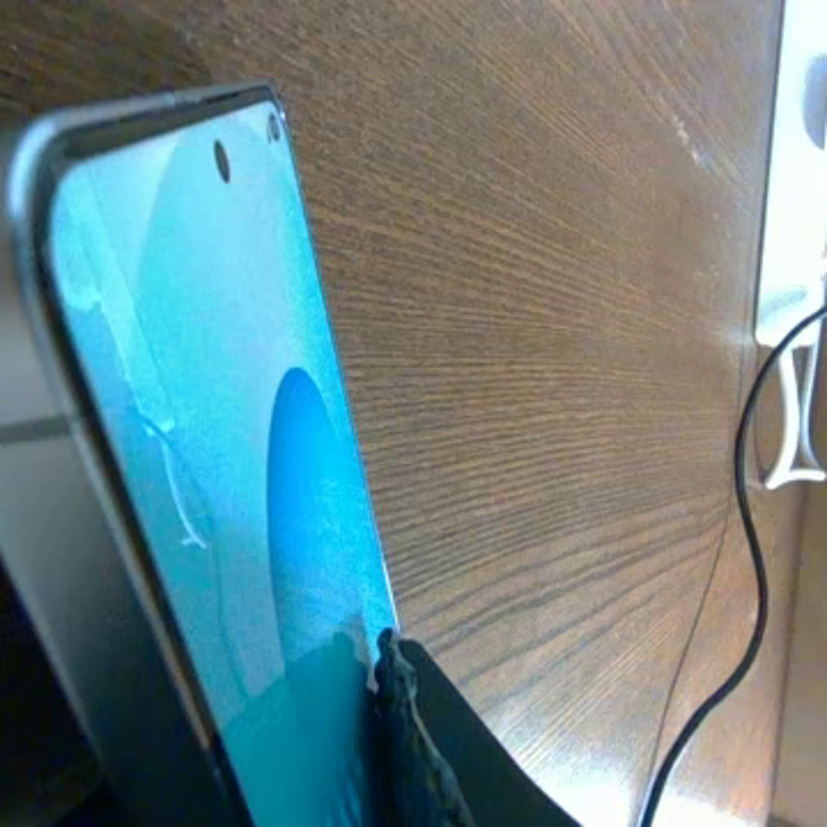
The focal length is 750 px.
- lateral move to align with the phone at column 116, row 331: left by 1.3 cm
